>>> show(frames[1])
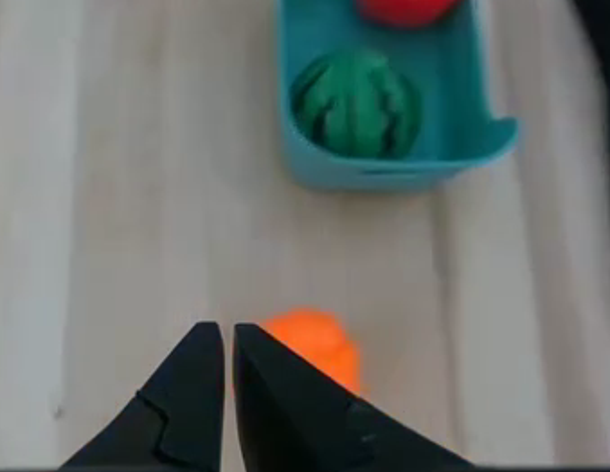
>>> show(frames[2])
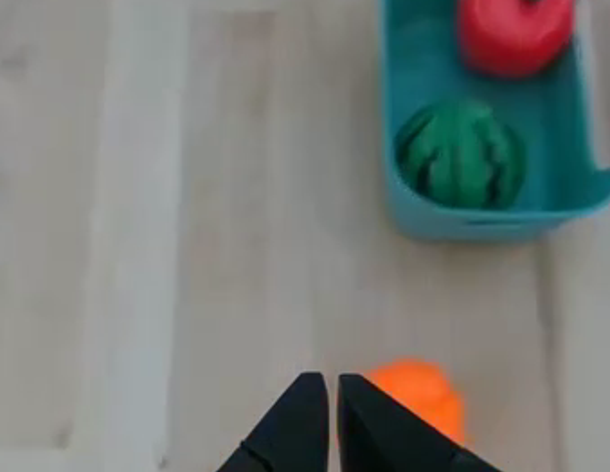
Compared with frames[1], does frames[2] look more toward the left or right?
left

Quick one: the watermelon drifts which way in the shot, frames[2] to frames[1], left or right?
left

